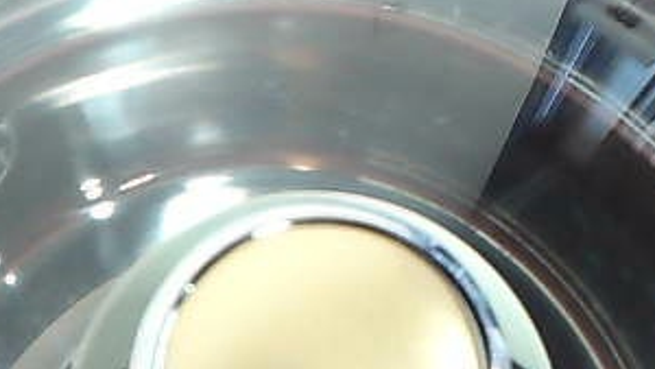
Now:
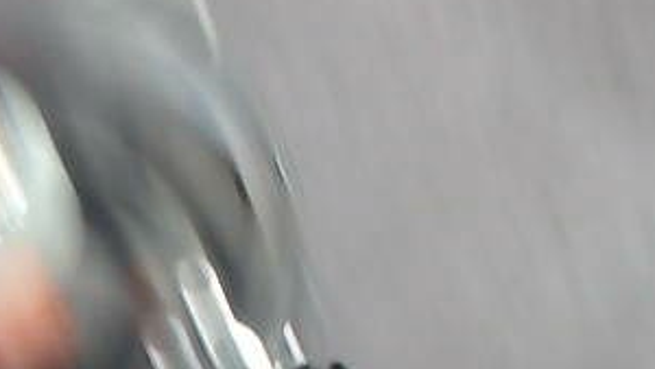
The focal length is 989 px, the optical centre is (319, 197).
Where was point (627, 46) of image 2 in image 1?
out of view
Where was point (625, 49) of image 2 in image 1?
out of view
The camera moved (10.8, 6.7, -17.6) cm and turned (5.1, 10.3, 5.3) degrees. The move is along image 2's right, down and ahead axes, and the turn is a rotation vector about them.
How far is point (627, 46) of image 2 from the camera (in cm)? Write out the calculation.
In image 1: out of view, so can't triangulate
Estimated depth: about 60.9 cm
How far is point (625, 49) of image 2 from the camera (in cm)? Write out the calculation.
In image 1: out of view, so can't triangulate
Estimated depth: about 60.8 cm
